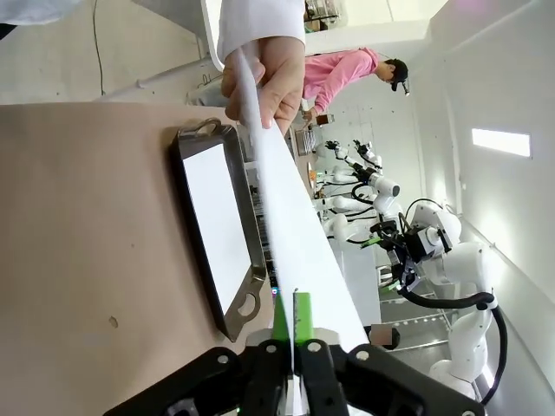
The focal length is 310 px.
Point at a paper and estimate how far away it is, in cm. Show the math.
Position in the image: (209, 179)
Endpoints: (202, 151), (236, 293)
Size in pixels = √((236 − 202)² + (293 − 151)²) = 146 px
Physical size ≈ 29.8 cm
Distance from the camera = focal length × physical size / size in pixels = 310 × 29.8 / 146 = 63.3 cm
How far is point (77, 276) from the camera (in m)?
0.261
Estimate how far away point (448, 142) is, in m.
3.721
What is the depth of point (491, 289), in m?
0.617
